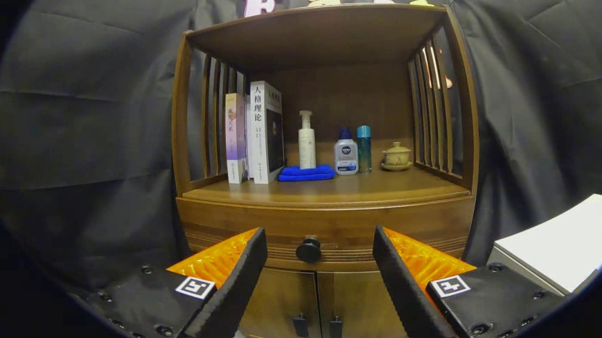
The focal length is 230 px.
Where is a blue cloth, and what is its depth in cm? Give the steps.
Position in the image: (291, 174)
Endpoints: (279, 174), (334, 171)
Span in the image = √((334 - 279)² + (174 - 171)²) = 55 px
Actual span ≈ 13.0 cm
Depth = focal length · actual span / span in the image = 230 · 13.0 / 55 = 54.4 cm
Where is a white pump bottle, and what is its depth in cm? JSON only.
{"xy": [307, 134], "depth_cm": 59.5}
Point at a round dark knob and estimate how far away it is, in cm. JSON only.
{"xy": [310, 248], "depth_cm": 31.2}
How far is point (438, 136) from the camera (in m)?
0.464
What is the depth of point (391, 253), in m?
0.105
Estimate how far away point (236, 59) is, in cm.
57.3
